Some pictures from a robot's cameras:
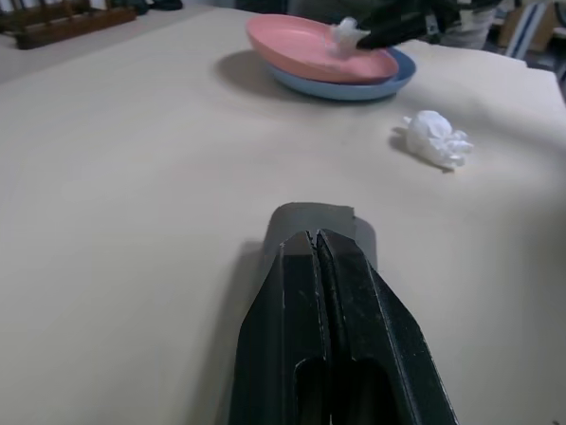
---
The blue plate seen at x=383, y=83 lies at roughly 41.8cm from the camera.
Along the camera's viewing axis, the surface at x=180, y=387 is 17.1cm out.
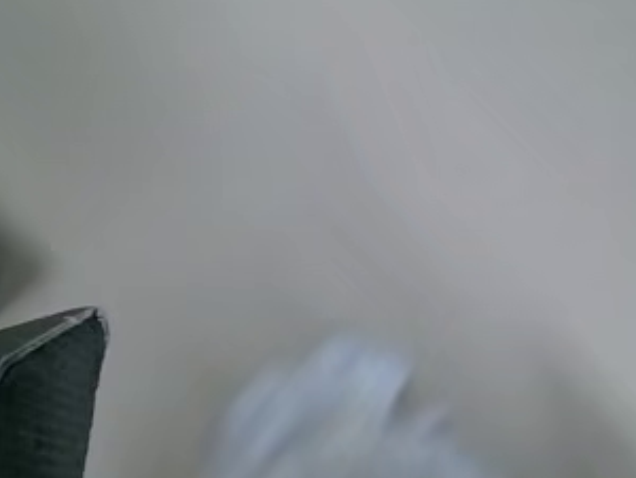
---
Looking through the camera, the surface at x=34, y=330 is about 8.6cm away.
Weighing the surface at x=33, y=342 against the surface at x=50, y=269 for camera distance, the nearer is the surface at x=33, y=342.
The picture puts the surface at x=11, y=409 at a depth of 7.3cm.
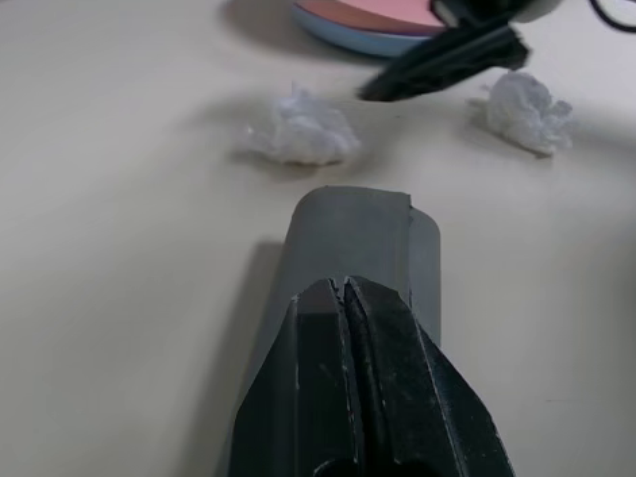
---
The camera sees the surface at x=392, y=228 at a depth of 20.8cm.
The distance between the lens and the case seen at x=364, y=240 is 20.2cm.
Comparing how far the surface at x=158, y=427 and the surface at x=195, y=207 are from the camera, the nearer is the surface at x=158, y=427.
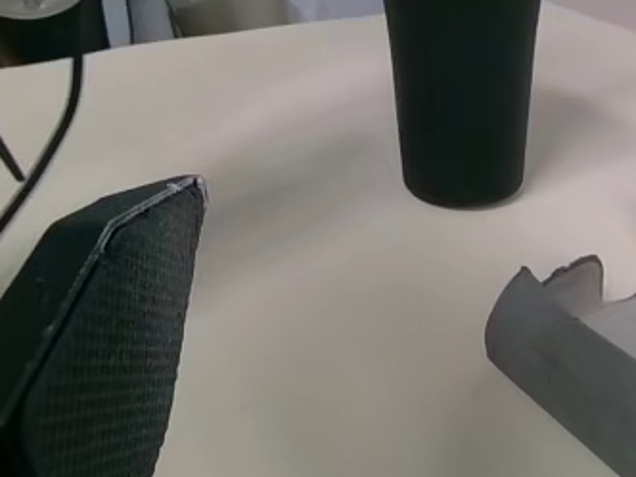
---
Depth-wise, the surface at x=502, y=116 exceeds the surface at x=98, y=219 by 26.4cm.
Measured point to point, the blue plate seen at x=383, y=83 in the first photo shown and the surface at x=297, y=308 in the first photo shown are 40.4cm apart.
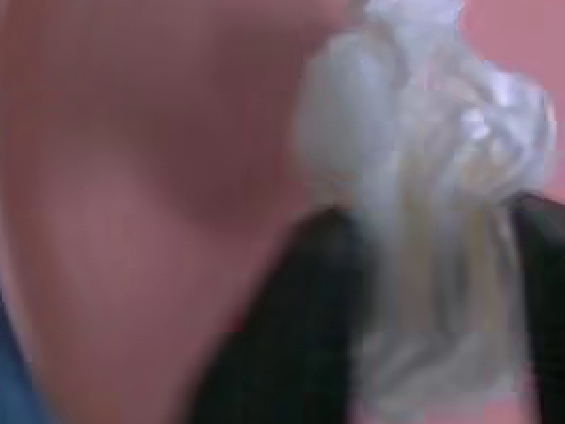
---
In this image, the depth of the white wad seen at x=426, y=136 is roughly 10.0cm.
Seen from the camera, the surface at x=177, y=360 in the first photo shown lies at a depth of 18.1cm.
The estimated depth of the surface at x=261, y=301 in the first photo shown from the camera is 6.8cm.
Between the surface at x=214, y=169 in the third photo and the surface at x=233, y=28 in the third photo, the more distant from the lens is the surface at x=233, y=28 in the third photo.
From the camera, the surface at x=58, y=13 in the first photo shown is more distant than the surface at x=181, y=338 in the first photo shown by 44.8cm.
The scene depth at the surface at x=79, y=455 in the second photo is 9.2cm.
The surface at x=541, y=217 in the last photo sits 8.4cm from the camera.
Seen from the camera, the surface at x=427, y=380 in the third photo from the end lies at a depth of 6.6cm.
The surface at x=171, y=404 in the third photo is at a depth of 18.7cm.
